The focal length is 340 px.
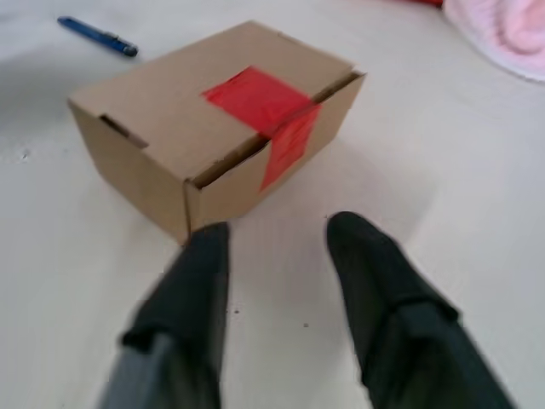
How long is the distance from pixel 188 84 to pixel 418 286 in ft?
0.513

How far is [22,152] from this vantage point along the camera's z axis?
0.224m

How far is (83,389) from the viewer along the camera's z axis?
0.135m

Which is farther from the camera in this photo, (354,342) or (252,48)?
(252,48)

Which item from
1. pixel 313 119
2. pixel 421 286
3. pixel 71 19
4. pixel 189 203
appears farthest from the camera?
pixel 71 19

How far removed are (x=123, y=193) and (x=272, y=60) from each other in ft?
0.394

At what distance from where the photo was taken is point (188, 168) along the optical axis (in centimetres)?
14.0

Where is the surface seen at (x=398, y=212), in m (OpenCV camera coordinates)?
(0.084, 0.008, 0.211)

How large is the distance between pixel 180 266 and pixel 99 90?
140mm

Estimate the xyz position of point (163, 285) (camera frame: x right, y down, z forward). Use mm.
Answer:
(-19, 17, 65)

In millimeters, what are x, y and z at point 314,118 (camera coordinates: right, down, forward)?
(29, -46, 191)

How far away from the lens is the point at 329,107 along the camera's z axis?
0.200 meters

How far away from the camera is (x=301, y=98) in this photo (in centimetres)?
18.4

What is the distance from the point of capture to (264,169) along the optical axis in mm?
177

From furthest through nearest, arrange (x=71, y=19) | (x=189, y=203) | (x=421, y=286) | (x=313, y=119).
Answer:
1. (x=71, y=19)
2. (x=313, y=119)
3. (x=189, y=203)
4. (x=421, y=286)

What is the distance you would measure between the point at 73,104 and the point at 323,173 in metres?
0.151

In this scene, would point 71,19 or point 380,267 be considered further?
point 71,19

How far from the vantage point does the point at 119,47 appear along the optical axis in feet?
1.034

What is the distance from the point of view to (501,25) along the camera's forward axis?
1.254 feet

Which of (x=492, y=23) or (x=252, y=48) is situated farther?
(x=492, y=23)

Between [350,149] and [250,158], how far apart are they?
0.386 feet

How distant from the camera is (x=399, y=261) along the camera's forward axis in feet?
0.226

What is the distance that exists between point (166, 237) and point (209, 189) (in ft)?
0.194
